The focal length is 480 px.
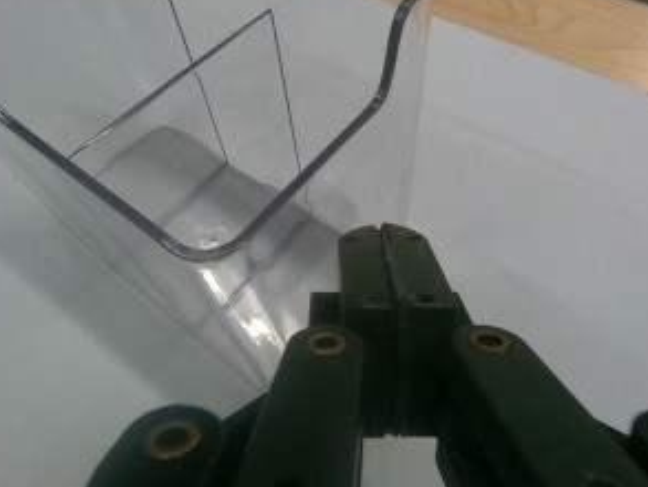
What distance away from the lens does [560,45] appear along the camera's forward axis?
24.8cm

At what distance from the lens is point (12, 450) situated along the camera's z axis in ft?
0.46

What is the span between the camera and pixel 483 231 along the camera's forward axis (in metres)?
0.17

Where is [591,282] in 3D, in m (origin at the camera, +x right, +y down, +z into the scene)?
(0.087, 0.013, 0.154)

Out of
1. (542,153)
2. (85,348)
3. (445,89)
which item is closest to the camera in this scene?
(85,348)

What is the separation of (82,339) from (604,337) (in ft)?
0.54

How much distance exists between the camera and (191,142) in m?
0.20

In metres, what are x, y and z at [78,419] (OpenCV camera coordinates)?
(-0.073, 0.052, 0.144)

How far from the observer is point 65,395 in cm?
14.9

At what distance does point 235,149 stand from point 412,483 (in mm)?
140

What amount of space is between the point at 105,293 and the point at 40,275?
0.03 m

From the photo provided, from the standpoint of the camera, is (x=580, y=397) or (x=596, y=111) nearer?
(x=580, y=397)

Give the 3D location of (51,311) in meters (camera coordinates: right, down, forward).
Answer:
(-0.092, 0.023, 0.165)

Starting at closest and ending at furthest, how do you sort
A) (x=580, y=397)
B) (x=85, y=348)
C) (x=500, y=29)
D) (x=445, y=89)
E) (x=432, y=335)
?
(x=432, y=335), (x=580, y=397), (x=85, y=348), (x=445, y=89), (x=500, y=29)

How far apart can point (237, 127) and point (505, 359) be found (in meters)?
0.17

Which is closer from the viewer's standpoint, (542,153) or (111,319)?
(111,319)

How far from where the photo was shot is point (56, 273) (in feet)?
0.57

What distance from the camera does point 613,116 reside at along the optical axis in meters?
0.19

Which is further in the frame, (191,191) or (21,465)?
(191,191)

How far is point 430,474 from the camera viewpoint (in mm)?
128

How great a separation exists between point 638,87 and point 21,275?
280mm

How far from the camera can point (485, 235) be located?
167 millimetres

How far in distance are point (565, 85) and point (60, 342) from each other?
22.0 cm
